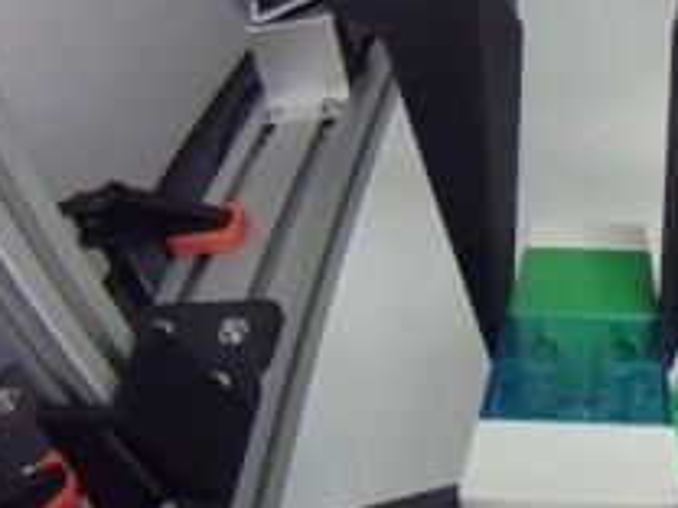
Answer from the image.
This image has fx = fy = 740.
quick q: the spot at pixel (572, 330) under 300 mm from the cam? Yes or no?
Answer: yes
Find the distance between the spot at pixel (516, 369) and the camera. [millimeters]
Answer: about 125 mm
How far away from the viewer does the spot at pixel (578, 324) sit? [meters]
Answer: about 0.137 m
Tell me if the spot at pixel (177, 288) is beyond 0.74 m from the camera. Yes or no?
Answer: no
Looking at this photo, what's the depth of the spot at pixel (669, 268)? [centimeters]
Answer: about 12.6 cm
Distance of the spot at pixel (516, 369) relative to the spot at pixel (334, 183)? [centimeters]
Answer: about 28.9 cm
